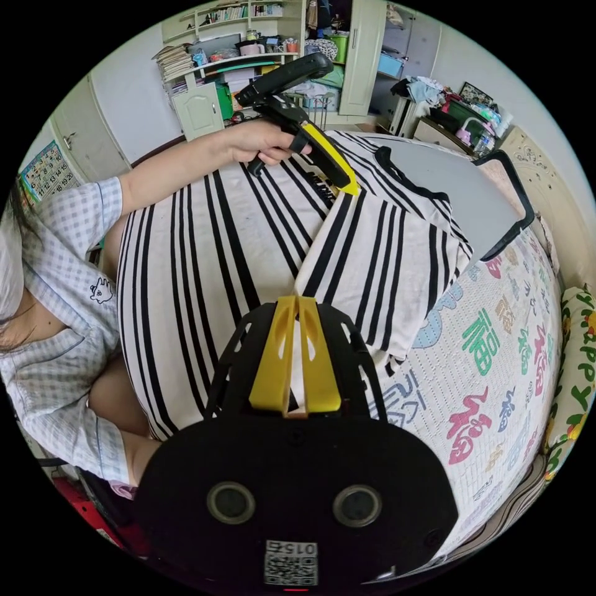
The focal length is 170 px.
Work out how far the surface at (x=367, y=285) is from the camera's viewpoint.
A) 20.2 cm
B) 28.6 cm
A
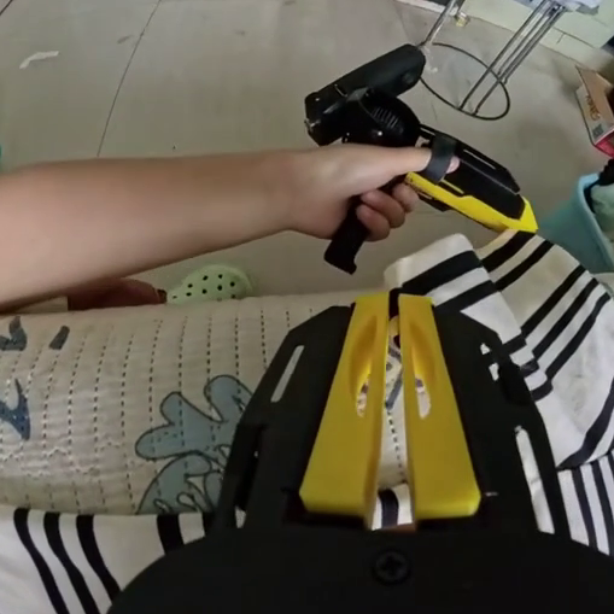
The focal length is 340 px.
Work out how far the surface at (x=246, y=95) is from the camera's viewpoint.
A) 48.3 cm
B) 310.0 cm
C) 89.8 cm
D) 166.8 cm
C
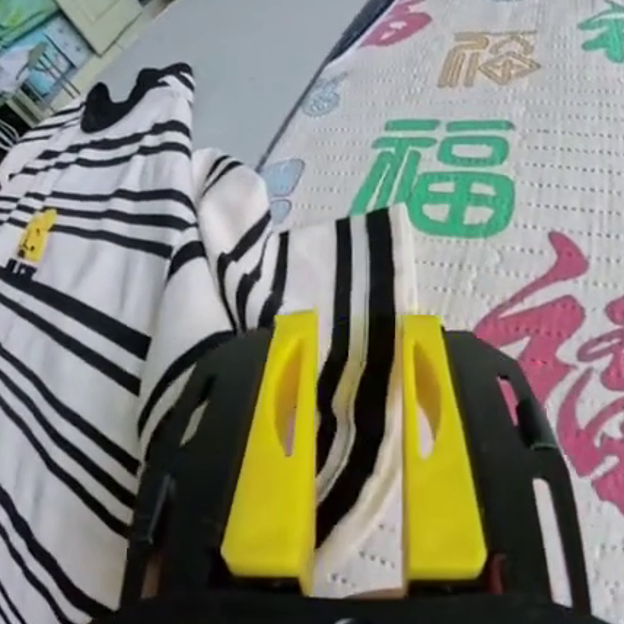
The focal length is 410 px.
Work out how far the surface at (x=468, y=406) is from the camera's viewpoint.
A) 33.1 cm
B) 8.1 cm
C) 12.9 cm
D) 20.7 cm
B
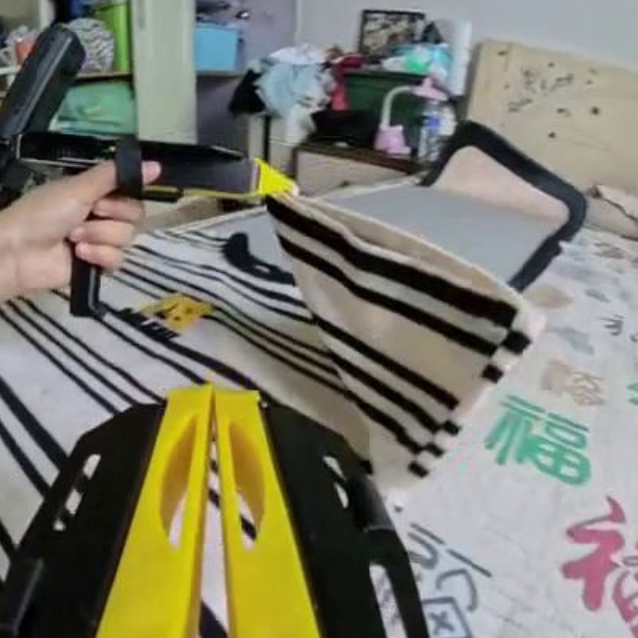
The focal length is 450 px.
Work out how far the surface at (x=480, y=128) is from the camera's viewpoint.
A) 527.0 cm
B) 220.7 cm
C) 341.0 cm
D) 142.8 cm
D
